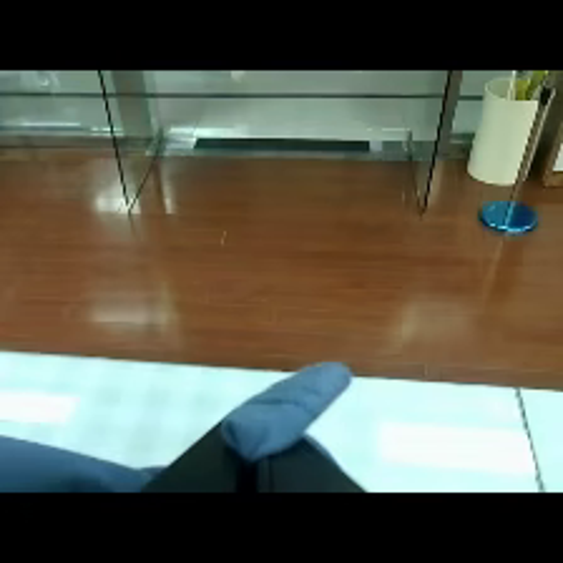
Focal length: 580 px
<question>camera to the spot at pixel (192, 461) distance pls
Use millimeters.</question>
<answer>149</answer>
